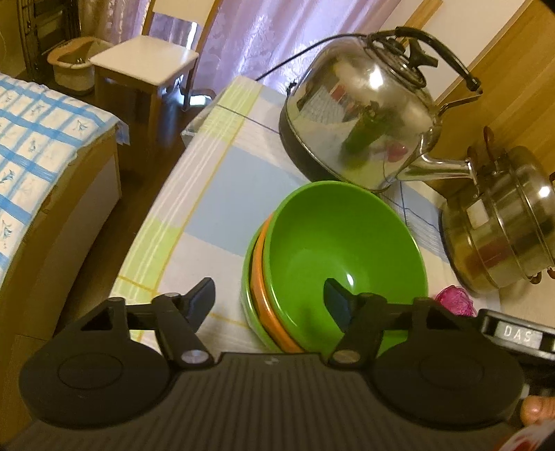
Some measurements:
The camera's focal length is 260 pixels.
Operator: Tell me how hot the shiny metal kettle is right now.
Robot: The photo can't show the kettle's temperature, so I can't tell.
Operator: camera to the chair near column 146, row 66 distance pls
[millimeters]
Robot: about 859 millimetres
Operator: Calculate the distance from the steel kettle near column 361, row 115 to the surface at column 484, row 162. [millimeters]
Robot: about 328 millimetres
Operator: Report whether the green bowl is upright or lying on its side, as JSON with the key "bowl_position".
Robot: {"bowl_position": "on its side"}
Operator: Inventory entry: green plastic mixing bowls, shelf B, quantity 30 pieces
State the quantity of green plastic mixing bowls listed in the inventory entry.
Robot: 30 pieces
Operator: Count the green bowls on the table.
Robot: One green bowl
